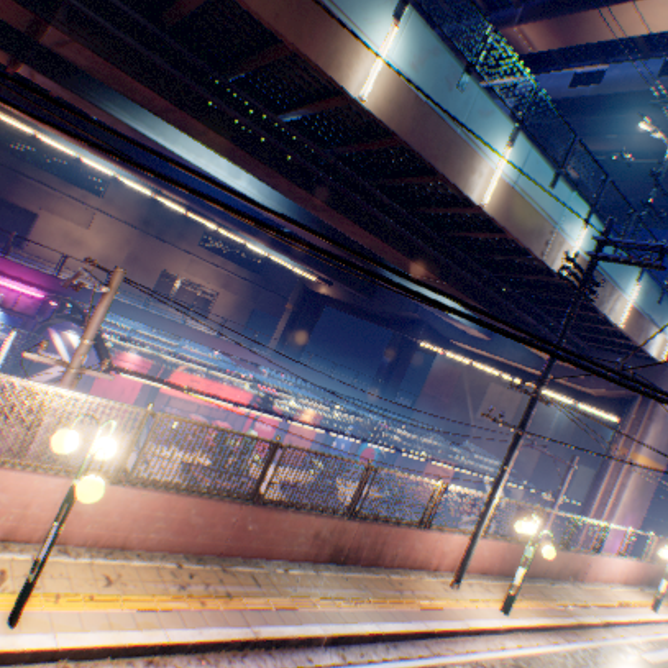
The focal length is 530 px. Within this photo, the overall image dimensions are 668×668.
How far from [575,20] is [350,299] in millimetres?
23406

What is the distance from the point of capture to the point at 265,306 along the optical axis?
2319 inches

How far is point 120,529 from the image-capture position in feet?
27.4

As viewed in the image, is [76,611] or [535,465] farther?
[535,465]

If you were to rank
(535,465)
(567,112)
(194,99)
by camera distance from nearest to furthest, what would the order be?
(194,99)
(567,112)
(535,465)

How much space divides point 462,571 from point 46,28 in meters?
15.5

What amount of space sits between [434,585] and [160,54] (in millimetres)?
13969

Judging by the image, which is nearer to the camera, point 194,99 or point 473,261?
point 194,99

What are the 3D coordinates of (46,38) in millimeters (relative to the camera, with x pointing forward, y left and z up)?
(11796, 6478, 6719)

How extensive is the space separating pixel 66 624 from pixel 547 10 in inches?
1210

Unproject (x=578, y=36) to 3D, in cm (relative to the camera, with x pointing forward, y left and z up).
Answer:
(2530, -1236, 1501)

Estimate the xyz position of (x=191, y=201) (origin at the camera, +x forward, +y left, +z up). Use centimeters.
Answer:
(2989, 807, 766)

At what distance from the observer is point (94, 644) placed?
6.42 meters

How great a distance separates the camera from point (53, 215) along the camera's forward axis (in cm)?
4512

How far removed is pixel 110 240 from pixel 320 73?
42.4 meters

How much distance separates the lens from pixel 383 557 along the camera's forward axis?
12.2m

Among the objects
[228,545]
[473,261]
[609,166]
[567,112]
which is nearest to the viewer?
[228,545]

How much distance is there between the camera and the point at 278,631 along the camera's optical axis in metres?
8.21

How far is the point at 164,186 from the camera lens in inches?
1136

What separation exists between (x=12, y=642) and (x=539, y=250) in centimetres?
1572

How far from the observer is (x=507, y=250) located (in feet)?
58.3

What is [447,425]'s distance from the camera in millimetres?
43228

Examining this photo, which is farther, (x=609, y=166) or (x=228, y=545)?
(x=609, y=166)
